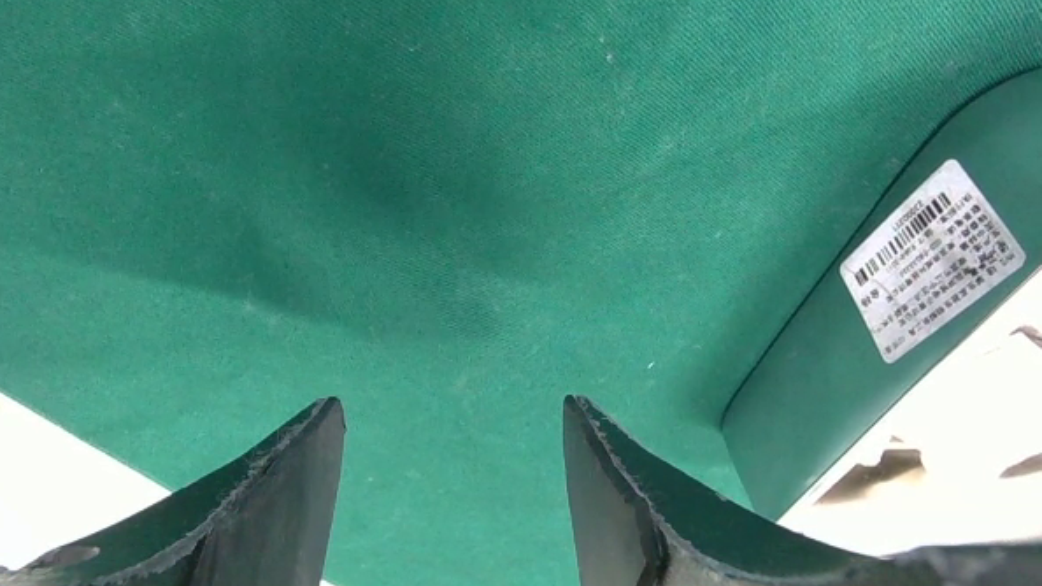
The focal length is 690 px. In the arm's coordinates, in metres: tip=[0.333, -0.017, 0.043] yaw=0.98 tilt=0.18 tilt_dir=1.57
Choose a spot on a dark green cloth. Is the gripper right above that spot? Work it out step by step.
Dark green cloth: pixel (448, 150)
Where the gripper would land: (440, 311)
Error right in the image: about 0.003 m
Error up in the image: about 0.046 m
Image right, in the arm's axes = (cos(yaw), sin(yaw)) = (cos(0.98), sin(0.98)) = (0.557, 0.830)
Image up, in the arm's axes = (-sin(yaw), cos(yaw)) = (-0.830, 0.557)
Move = error right * image right + error up * image up = 0.003 * (0.557, 0.830) + 0.046 * (-0.830, 0.557) = (-0.037, 0.028) m
Goal = tip + move = (0.333, -0.017) + (-0.037, 0.028) = (0.296, 0.011) m
Length of the move = sqrt((-0.037)^2 + 0.028^2) = 0.046 m
Lined up (within 0.02 m)? 0.046 >= 0.02, so no
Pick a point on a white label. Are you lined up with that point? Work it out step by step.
White label: pixel (942, 250)
Where the gripper would land: (440, 311)
Error right in the image: about 0.111 m
Error up in the image: about 0.024 m
Image right, in the arm's axes = (cos(yaw), sin(yaw)) = (cos(0.98), sin(0.98)) = (0.557, 0.830)
Image up, in the arm's axes = (-sin(yaw), cos(yaw)) = (-0.830, 0.557)
Move = error right * image right + error up * image up = 0.111 * (0.557, 0.830) + 0.024 * (-0.830, 0.557) = (0.042, 0.105) m
Goal = tip + move = (0.333, -0.017) + (0.042, 0.105) = (0.375, 0.088) m
Length of the move = sqrt(0.042^2 + 0.105^2) = 0.113 m
Lined up (within 0.02 m)? 0.113 >= 0.02, so no
